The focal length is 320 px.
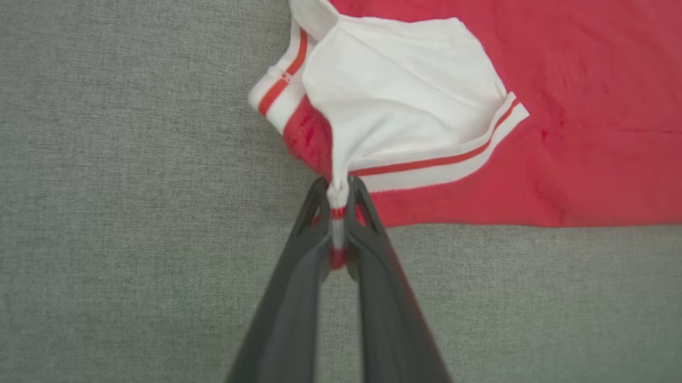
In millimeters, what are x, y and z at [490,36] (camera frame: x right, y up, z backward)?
(93, 97, -191)

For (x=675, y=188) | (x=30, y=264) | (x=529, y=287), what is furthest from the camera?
(x=675, y=188)

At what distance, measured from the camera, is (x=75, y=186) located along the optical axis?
0.453 feet

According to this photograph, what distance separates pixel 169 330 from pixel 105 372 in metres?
0.034

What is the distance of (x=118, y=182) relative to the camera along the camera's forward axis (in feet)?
0.467

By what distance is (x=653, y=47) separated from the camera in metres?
0.228

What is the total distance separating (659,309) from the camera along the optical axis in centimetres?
22.0

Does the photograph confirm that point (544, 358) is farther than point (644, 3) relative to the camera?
No

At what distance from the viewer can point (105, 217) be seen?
0.463 ft

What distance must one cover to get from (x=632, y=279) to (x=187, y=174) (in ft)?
0.923

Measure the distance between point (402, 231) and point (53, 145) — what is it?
17.7 cm

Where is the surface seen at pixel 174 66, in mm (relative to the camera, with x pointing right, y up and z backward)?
(-84, 63, -149)

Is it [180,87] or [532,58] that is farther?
[532,58]

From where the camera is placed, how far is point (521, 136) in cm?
19.1

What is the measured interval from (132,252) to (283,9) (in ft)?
0.481

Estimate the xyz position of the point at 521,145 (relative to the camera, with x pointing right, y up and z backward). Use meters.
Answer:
(0.109, 0.028, -0.192)

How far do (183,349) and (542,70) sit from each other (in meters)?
0.259

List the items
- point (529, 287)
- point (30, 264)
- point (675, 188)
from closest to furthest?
point (30, 264) → point (529, 287) → point (675, 188)

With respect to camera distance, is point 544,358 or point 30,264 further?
point 544,358

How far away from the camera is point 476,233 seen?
0.604 feet

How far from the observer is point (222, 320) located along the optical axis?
0.508 ft

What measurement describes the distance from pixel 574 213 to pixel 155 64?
0.251 m

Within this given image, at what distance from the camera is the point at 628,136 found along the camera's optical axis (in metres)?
0.209
